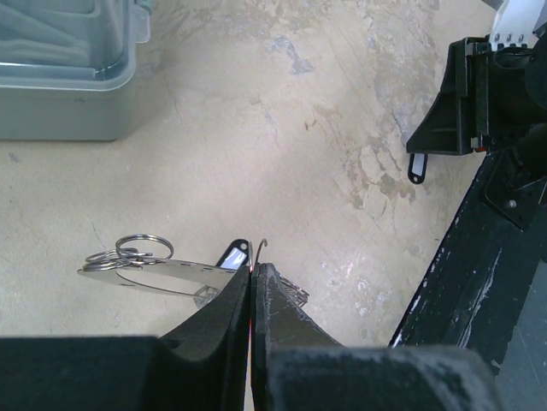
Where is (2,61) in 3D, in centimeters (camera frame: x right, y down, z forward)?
(-15.8, -8.4, 21.4)

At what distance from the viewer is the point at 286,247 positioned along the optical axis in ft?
1.161

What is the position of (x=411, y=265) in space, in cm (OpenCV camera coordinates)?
(14.6, 6.3, 38.5)

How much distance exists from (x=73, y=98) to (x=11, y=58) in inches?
1.58

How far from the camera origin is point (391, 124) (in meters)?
0.434

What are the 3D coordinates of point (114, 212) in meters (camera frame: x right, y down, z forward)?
(-0.139, 0.006, 0.320)

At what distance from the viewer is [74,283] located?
29.6cm

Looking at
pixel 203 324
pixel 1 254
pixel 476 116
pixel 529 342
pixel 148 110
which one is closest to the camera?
pixel 203 324

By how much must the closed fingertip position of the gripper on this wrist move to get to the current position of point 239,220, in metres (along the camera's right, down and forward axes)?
(-0.026, -0.011, 0.201)

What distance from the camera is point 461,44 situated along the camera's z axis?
31.1 cm

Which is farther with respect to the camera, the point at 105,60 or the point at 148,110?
the point at 148,110

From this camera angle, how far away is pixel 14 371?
0.104 ft

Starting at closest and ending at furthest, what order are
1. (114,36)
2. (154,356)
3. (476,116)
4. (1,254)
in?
(154,356) → (114,36) → (1,254) → (476,116)

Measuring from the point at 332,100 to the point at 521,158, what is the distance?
0.811 feet

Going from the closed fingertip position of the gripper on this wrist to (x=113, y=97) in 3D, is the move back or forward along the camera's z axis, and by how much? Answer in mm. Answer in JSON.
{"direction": "forward", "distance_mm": 105}

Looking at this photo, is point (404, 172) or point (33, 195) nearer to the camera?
point (33, 195)

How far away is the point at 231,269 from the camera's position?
32.8 cm

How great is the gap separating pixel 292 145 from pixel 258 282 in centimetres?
27.9

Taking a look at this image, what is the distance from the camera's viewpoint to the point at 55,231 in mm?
303

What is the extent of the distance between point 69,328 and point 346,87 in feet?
1.215

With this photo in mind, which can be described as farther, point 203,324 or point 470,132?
point 470,132

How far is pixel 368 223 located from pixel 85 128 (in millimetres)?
280

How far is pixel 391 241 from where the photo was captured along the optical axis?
38.7cm

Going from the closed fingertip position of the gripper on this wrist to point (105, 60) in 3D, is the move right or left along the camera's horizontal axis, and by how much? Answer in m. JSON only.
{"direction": "left", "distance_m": 0.099}

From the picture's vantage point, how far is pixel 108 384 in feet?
0.102

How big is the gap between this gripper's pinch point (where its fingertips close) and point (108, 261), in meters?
0.203

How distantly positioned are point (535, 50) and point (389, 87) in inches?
9.17
